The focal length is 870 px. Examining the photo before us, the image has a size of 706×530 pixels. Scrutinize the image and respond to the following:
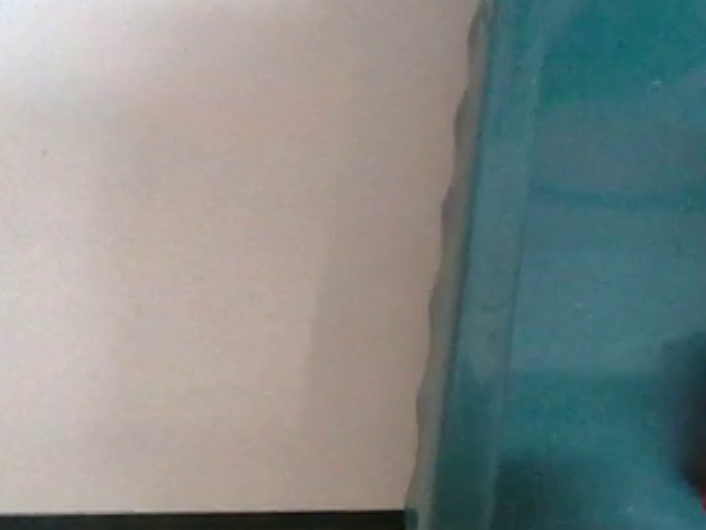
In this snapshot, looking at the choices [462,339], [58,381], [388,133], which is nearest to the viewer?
[462,339]

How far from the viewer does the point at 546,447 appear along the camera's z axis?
13.7 cm

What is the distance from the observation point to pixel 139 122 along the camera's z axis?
0.493ft

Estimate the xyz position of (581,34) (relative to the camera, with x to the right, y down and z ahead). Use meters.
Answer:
(0.042, -0.042, 0.161)

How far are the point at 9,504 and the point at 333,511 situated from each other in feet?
0.160

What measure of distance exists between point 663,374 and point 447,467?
0.259 ft

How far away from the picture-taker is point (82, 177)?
146 millimetres

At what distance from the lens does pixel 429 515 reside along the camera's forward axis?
0.248ft

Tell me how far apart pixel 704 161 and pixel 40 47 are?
11.6cm

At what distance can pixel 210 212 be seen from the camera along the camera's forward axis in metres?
0.148

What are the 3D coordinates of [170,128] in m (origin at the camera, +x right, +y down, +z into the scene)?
(-0.030, -0.022, 0.151)

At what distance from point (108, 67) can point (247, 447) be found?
6.8 cm

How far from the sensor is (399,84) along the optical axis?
16.0 cm

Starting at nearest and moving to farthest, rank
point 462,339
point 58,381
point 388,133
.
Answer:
point 462,339 < point 58,381 < point 388,133

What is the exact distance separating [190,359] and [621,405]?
71mm

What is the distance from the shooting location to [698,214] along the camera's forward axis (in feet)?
0.496

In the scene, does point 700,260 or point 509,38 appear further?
point 700,260

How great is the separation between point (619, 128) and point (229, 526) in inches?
3.77

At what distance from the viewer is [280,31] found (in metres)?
0.159

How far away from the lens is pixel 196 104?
15.3 cm

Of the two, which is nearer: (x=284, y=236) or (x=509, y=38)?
(x=509, y=38)

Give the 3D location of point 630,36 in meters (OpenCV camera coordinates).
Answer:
(0.051, -0.042, 0.162)

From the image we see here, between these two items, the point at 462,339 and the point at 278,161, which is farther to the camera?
the point at 278,161
